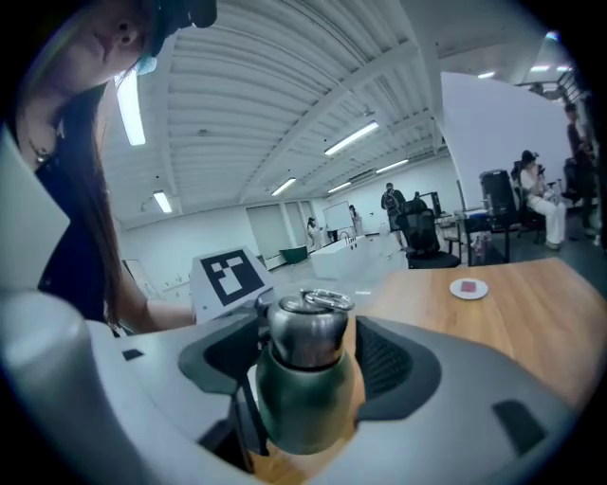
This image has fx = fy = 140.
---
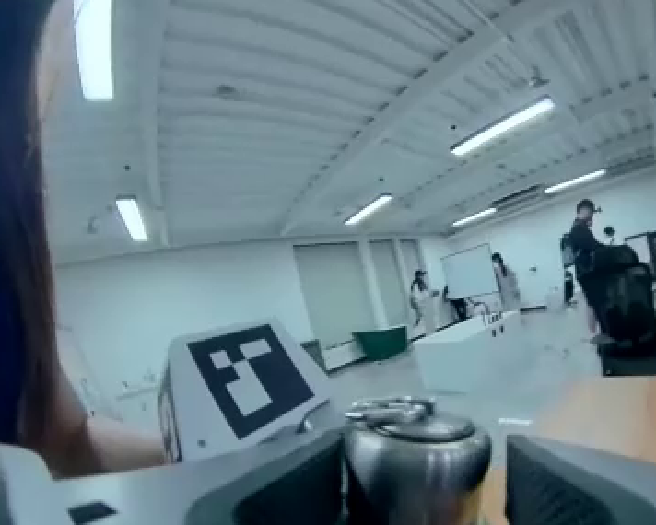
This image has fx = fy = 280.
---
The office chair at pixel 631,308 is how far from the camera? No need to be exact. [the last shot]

about 1.1 metres

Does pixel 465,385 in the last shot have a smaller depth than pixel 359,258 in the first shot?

yes

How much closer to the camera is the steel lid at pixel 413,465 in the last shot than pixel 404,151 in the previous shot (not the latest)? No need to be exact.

3.5 metres

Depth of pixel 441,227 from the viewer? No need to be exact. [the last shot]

about 5.0 metres

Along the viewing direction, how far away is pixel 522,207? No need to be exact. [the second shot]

about 4.2 metres

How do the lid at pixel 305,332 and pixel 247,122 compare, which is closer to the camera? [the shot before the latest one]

the lid at pixel 305,332

